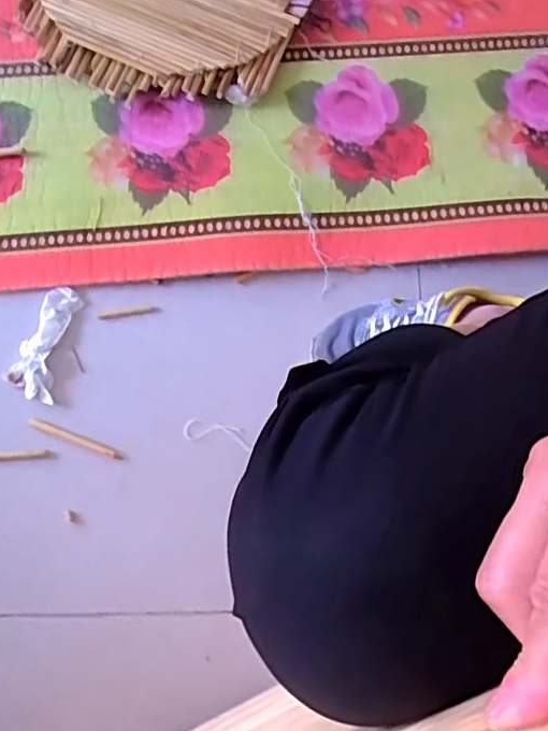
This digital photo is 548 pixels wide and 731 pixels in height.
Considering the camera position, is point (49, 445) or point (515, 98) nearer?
point (49, 445)

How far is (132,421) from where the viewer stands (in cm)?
64.9

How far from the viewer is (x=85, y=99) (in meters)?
0.674

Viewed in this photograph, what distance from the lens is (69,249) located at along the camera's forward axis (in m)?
0.650

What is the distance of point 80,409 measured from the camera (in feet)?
2.097

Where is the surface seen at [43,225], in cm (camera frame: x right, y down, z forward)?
(-25.3, -15.4, 65.5)

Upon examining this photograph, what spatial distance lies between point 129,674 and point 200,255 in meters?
0.419

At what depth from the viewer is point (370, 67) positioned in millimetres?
702

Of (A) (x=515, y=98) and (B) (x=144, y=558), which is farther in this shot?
(A) (x=515, y=98)

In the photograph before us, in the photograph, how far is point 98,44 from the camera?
660mm

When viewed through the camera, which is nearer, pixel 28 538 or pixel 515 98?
pixel 28 538

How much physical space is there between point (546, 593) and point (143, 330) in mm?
531

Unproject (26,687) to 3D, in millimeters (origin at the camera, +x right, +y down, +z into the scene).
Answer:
(-235, 303, 600)

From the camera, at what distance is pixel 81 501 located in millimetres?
625

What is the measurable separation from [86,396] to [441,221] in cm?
42.8

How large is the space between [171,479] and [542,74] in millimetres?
626

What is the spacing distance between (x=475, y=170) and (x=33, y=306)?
20.00 inches

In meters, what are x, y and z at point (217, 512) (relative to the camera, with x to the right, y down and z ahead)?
(-0.058, 0.147, 0.637)

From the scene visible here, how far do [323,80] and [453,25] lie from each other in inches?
6.84

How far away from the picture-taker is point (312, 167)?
0.678 metres

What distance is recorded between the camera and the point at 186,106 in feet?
2.231
